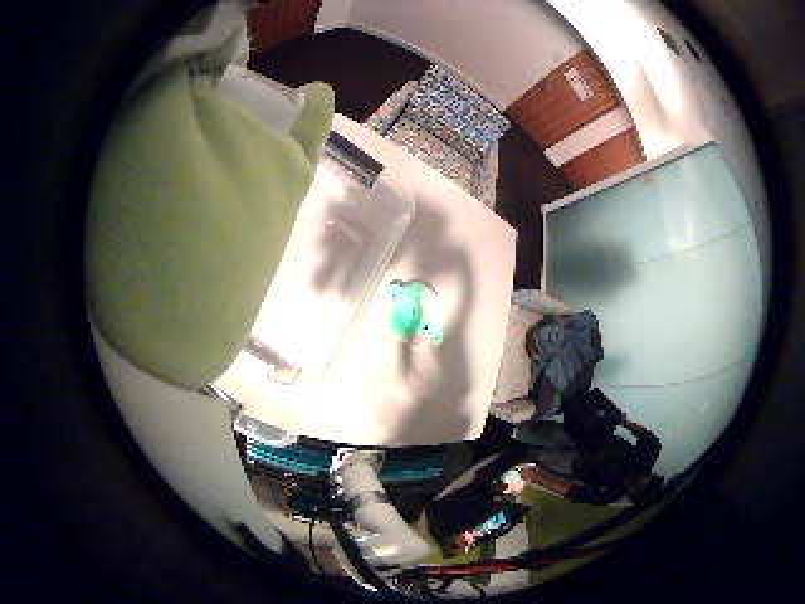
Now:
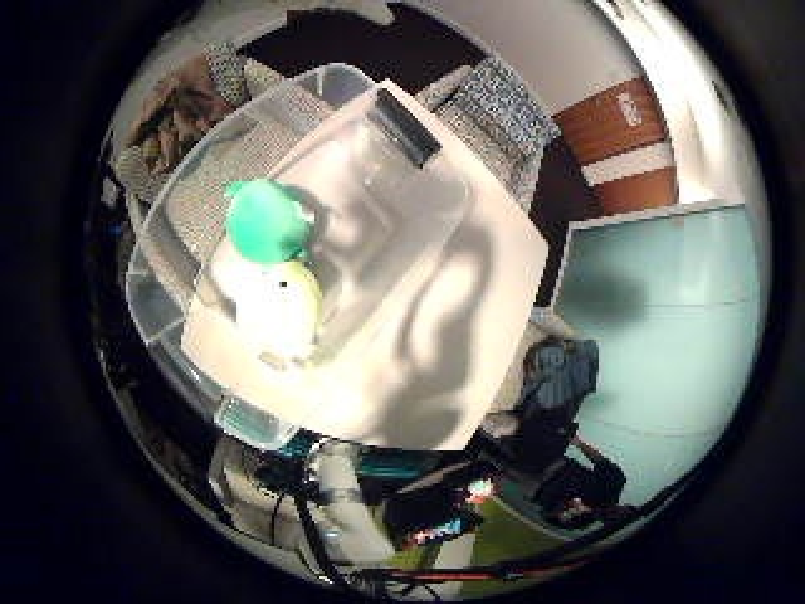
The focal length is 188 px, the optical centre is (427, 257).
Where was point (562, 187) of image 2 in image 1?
[529, 174]
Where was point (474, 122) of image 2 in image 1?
[427, 131]
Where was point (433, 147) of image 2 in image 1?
[379, 168]
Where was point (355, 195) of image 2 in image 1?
[328, 224]
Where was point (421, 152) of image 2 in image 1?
[369, 174]
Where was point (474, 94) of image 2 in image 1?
[422, 106]
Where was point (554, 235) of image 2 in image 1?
[530, 221]
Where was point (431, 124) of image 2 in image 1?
[378, 147]
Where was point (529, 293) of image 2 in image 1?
[505, 276]
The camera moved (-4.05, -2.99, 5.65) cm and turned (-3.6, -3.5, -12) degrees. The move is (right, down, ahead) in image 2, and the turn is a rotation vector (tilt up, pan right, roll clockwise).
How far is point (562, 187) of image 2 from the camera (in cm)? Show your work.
Same point in image 1: (529, 174)
Lens distortion: too large to triangulate
Depth by eye ≈ 251.8 cm
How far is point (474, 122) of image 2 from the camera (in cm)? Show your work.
Same point in image 1: (427, 131)
Lens distortion: too large to triangulate
Depth by eye ≈ 100.1 cm
